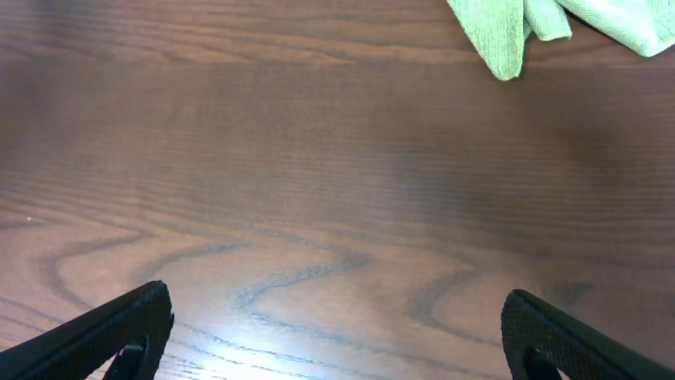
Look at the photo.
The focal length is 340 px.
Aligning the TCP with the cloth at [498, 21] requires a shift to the right.
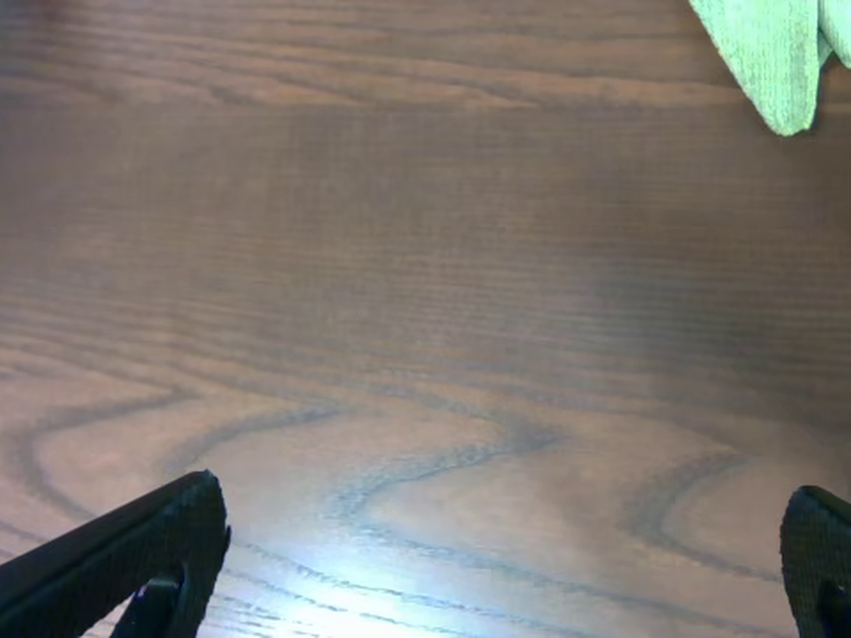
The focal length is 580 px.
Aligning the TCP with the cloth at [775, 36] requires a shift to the right.
